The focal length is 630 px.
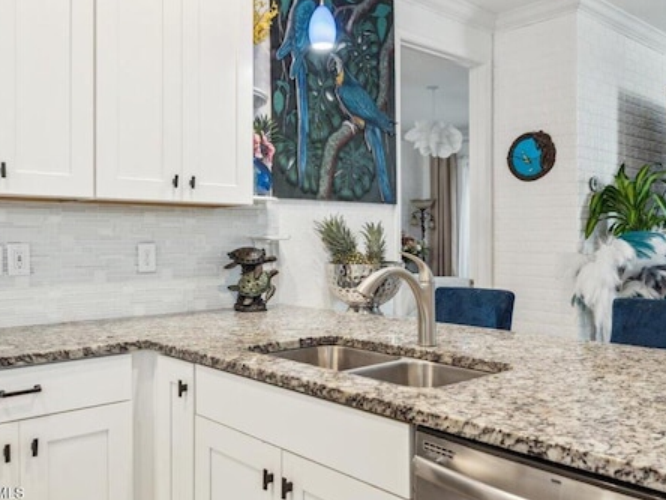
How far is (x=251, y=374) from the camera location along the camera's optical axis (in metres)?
1.62

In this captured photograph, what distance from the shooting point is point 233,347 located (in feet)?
6.20

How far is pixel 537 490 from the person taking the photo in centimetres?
103

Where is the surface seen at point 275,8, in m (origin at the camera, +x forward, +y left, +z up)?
(3.07, 0.28, 1.18)

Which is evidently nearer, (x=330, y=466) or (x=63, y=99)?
(x=330, y=466)

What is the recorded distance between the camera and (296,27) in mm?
3190

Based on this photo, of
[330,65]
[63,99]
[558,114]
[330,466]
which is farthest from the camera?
[558,114]

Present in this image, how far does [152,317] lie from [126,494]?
30.3 inches

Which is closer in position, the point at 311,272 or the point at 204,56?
the point at 204,56

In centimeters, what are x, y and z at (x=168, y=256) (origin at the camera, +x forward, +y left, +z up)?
(273, 71, -3)

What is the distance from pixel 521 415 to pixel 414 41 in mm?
3106

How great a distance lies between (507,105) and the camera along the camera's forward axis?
435cm

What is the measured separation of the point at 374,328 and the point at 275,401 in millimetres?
771

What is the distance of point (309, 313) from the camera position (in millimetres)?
2754

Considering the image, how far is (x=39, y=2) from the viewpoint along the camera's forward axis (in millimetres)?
2094

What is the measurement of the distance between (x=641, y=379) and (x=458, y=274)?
761 centimetres

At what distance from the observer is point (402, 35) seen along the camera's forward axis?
3732mm

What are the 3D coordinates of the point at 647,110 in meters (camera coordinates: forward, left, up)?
(4.73, -2.38, 1.06)

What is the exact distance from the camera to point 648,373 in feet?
4.99

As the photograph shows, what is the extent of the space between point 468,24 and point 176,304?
9.11 ft

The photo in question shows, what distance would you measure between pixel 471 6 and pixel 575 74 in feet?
2.64

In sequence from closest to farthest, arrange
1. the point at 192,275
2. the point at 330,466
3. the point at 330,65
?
the point at 330,466
the point at 192,275
the point at 330,65

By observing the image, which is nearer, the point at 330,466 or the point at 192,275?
the point at 330,466
